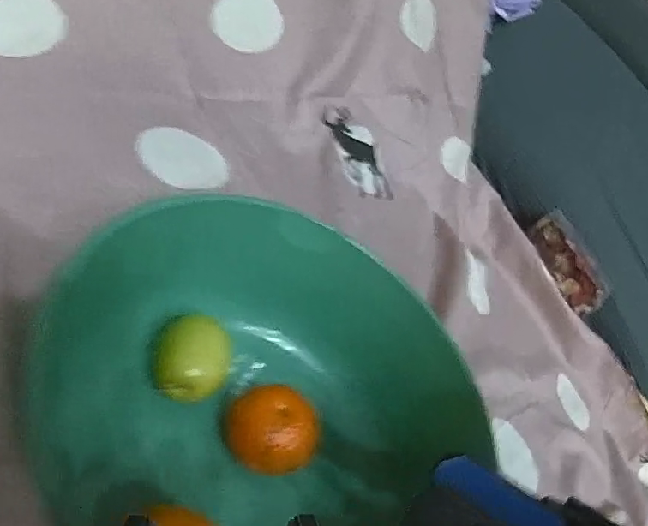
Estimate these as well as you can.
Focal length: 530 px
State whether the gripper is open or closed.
The gripper appears to be open, with its visible parts spread apart at the bottom of the view.
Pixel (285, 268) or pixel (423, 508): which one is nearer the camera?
pixel (423, 508)
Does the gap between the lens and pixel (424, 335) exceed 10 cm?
yes
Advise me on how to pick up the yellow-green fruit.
Grip it gently around its sides and lift it straight up so it doesn't bruise or roll away.
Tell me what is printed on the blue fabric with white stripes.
The fabric is actually pinkish with white spots, and it has a dark deer-like animal printed on it.
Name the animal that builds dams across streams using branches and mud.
Beavers build dams across streams using branches and mud.
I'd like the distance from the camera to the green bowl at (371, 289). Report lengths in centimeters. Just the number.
27.6
